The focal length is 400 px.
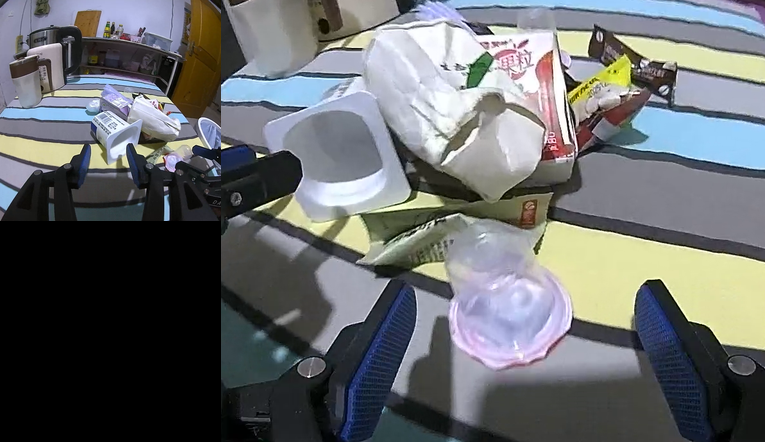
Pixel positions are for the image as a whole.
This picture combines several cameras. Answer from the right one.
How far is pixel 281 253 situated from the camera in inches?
7.52

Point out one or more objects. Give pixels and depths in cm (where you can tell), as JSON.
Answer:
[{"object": "crumpled white paper bag", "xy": [455, 103], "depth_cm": 12.7}, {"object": "clear plastic cup", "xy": [506, 296]}]

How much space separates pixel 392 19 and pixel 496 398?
426mm

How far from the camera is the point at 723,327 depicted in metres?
0.130

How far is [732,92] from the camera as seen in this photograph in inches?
8.86

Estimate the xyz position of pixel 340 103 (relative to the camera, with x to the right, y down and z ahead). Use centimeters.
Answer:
(-7.0, -5.2, 16.4)

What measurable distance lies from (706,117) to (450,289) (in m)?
0.181

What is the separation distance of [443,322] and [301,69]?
0.336 meters

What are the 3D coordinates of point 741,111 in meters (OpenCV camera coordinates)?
(0.159, -0.068, 0.209)

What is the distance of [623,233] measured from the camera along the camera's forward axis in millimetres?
168

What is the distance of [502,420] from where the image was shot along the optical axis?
0.125 meters

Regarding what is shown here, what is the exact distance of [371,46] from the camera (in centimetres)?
16.3

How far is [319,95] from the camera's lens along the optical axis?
30.6 cm

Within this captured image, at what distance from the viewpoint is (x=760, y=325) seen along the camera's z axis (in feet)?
0.413

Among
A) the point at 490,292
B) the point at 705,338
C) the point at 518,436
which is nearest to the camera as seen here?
the point at 705,338

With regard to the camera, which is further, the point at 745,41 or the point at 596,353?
the point at 745,41

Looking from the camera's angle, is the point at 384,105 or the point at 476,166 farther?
the point at 384,105

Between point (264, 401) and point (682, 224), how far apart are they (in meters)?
0.171
